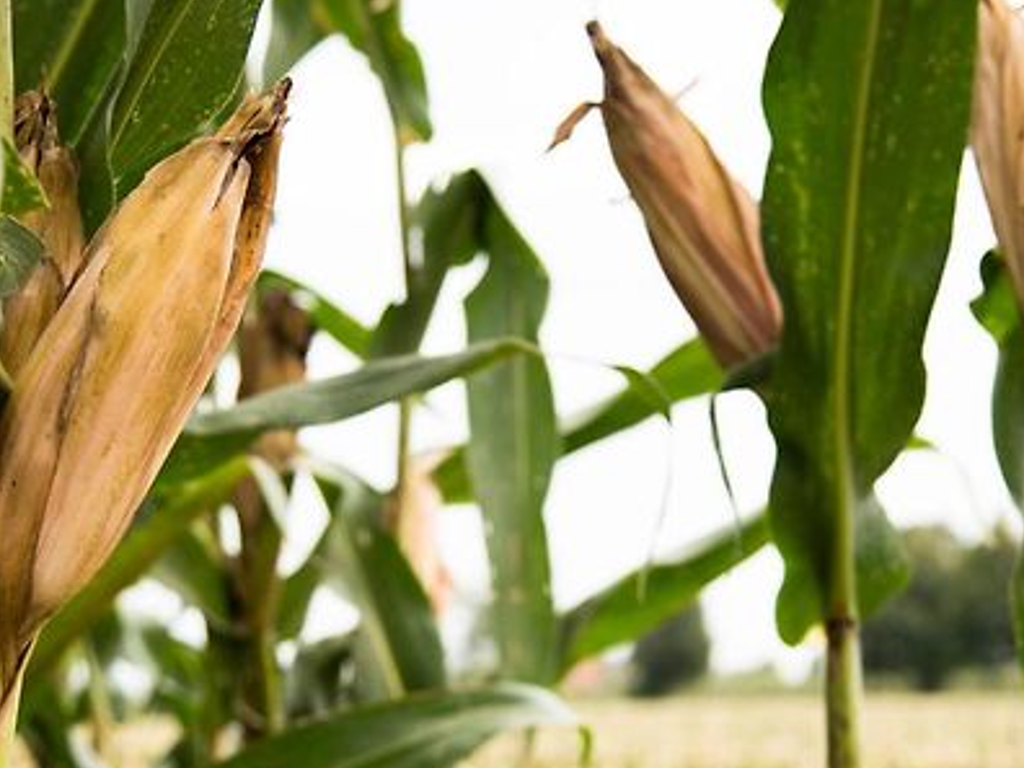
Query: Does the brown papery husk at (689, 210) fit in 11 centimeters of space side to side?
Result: yes
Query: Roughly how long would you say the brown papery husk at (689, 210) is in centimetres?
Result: About 21 centimeters.
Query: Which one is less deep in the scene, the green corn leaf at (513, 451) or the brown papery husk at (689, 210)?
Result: The brown papery husk is closer.
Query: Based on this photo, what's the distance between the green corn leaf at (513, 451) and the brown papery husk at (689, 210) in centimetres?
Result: Somewhere around 42 centimeters.
